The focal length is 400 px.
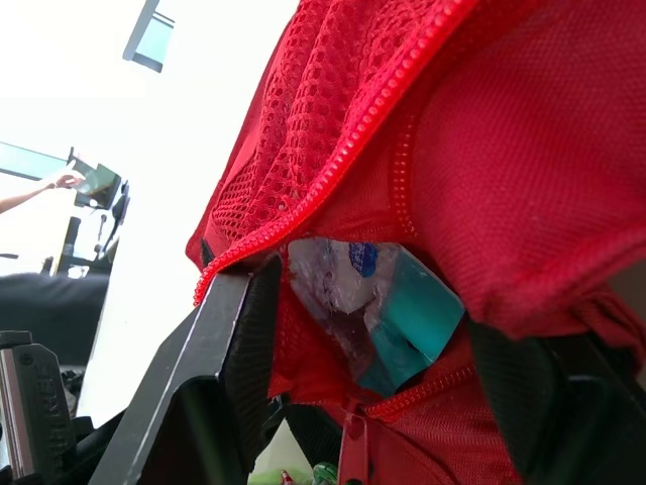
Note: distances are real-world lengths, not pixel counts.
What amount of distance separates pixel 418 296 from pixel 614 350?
6.0 cm

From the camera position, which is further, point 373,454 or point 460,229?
point 373,454

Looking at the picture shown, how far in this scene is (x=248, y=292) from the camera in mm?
73

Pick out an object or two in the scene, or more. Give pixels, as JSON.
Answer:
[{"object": "teal-and-clear packet", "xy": [404, 302]}]

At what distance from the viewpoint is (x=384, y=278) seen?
0.421 ft

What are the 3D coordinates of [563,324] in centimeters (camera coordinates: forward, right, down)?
(6.2, 3.8, 1.3)

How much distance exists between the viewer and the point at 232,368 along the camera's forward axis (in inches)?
2.45

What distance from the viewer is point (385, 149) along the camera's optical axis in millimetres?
71

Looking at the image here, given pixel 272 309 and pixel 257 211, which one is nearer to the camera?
pixel 272 309

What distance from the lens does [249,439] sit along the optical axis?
0.07 m

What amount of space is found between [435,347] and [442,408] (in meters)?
0.02

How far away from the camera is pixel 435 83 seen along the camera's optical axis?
0.06 meters

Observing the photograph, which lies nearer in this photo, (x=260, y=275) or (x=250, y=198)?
(x=260, y=275)

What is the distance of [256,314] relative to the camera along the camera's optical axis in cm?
7.3

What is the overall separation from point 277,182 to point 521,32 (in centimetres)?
6.7

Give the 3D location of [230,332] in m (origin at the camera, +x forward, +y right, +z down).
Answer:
(0.065, -0.015, 0.015)

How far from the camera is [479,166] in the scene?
60 mm

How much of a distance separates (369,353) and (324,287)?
28mm
